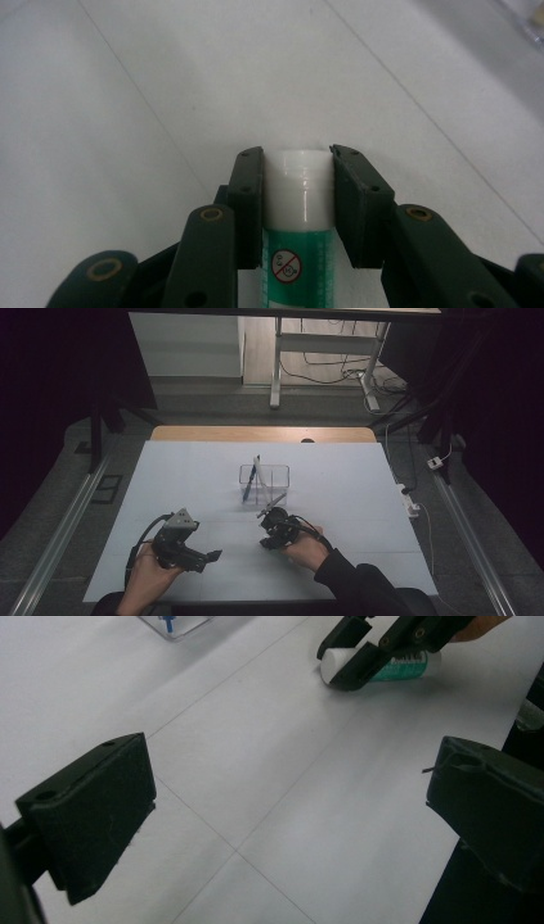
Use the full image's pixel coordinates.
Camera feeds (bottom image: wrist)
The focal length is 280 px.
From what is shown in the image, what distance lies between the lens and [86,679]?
19.5 cm

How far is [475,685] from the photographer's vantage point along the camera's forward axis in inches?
9.93

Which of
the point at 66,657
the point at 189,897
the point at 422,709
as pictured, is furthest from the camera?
the point at 422,709

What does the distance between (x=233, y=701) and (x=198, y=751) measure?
0.05 metres

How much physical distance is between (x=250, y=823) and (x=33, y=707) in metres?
0.16

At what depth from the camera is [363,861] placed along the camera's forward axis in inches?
6.76

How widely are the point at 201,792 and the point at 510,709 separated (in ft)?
0.90

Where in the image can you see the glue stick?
[388,669]

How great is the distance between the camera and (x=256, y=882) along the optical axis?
0.518 ft

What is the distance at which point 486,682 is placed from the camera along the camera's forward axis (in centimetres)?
25.7

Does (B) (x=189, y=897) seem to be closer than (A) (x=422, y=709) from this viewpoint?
Yes

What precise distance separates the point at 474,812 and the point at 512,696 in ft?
0.85

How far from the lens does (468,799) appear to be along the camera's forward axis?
2.91 inches

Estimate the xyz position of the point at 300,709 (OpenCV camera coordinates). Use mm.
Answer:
(22, -46, 212)

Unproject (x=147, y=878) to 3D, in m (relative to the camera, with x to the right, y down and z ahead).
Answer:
(-0.068, 0.059, 0.151)

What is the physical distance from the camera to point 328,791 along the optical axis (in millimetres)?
187

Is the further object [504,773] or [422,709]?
[422,709]

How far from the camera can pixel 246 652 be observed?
0.745ft
